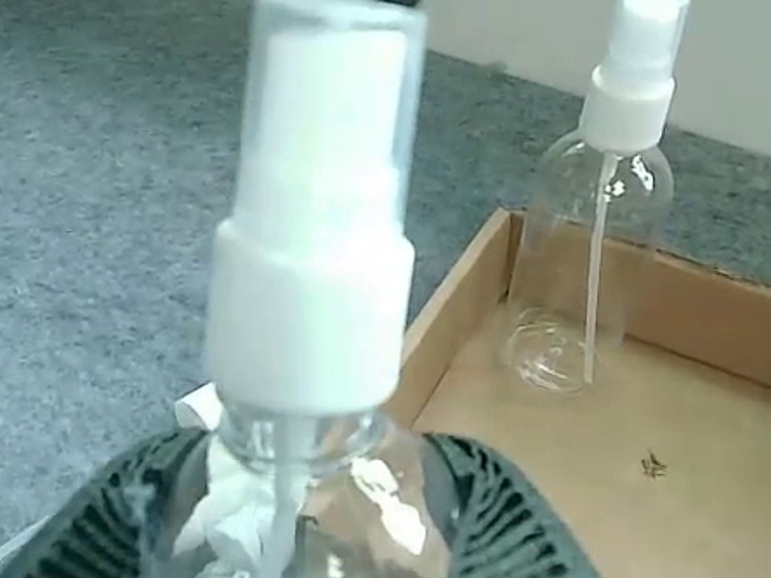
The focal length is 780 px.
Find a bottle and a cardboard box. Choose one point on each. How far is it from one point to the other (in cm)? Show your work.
Bottle: pixel (603, 197), depth ≈ 23.1 cm
Cardboard box: pixel (733, 552), depth ≈ 23.9 cm
Gap across the image ≈ 11.6 cm
Depth gap = 23.9 − 23.1 = 0.8 cm
Straight-line distance = √(gap across the image² + depth gap²) = √(11.6² + 0.8²) = 11.6 cm
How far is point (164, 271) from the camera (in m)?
0.331
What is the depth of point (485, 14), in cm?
46.1
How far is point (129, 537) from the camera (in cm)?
9.5
